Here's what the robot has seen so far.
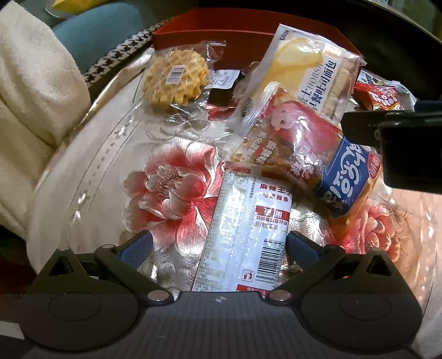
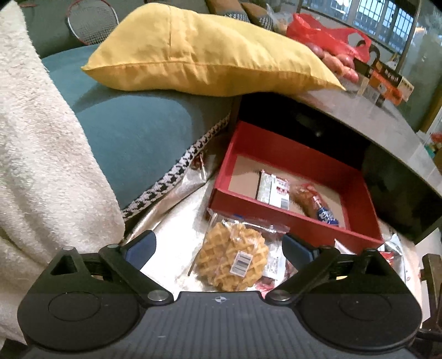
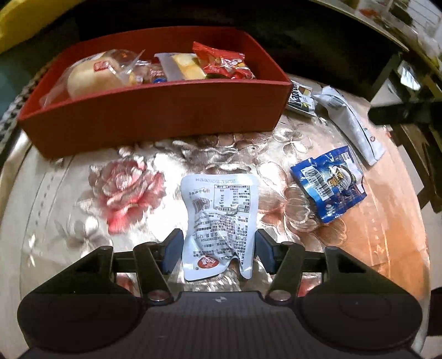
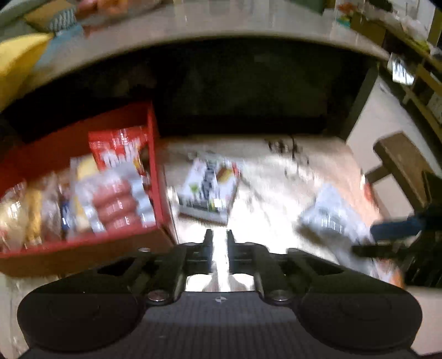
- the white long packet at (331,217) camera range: 19 cm
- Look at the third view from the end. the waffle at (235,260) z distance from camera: 22 cm
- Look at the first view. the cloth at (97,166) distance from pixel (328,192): 23 cm
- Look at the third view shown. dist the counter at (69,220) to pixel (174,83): 16 cm
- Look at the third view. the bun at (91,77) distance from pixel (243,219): 18 cm
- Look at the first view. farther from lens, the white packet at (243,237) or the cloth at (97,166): the cloth
